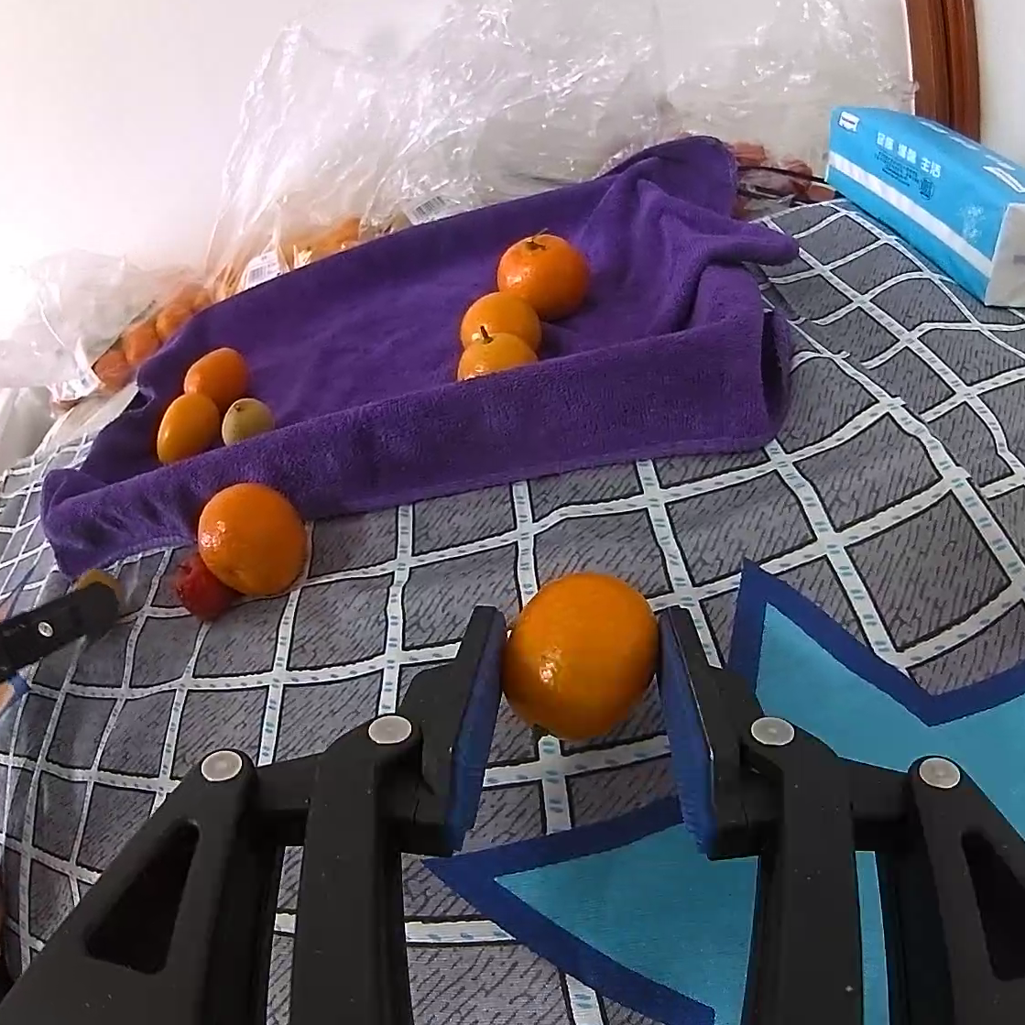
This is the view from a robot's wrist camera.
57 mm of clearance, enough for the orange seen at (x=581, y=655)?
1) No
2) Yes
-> 2) Yes
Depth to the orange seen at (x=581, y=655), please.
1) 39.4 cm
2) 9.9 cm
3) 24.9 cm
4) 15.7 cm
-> 2) 9.9 cm
